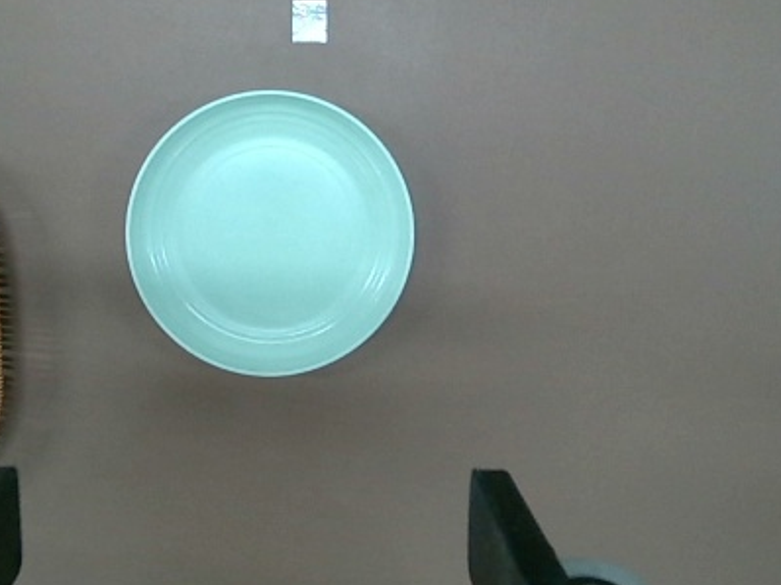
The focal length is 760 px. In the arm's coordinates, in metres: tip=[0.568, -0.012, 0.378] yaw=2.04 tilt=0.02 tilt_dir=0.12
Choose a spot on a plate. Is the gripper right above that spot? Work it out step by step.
Plate: pixel (269, 209)
Going straight down, the gripper lands at: (285, 225)
Error right in the image ≈ -0.011 m
Error up in the image ≈ 0.012 m
Image right, in the arm's axes = (cos(yaw), sin(yaw)) = (cos(2.04), sin(2.04)) = (-0.452, 0.892)
Image up, in the arm's axes = (-sin(yaw), cos(yaw)) = (-0.892, -0.452)
Move = error right * image right + error up * image up = -0.011 * (-0.452, 0.892) + 0.012 * (-0.892, -0.452) = (-0.006, -0.015) m
Goal = tip + move = (0.568, -0.012) + (-0.006, -0.015) = (0.562, -0.027) m
Distance to move = sqrt((-0.006)^2 + (-0.015)^2) = 0.016 m
Lined up (within 0.02 m)? 0.016 < 0.02, so yes
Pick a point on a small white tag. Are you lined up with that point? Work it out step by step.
Small white tag: pixel (309, 10)
Going straight down, the gripper lands at: (285, 225)
Error right in the image ≈ 0.021 m
Error up in the image ≈ 0.151 m
Image right, in the arm's axes = (cos(yaw), sin(yaw)) = (cos(2.04), sin(2.04)) = (-0.452, 0.892)
Image up, in the arm's axes = (-sin(yaw), cos(yaw)) = (-0.892, -0.452)
Move = error right * image right + error up * image up = 0.021 * (-0.452, 0.892) + 0.151 * (-0.892, -0.452) = (-0.144, -0.050) m
Goal = tip + move = (0.568, -0.012) + (-0.144, -0.050) = (0.424, -0.062) m
Distance to move = sqrt((-0.144)^2 + (-0.050)^2) = 0.152 m
Lined up (within 0.02 m)? 0.152 >= 0.02, so no
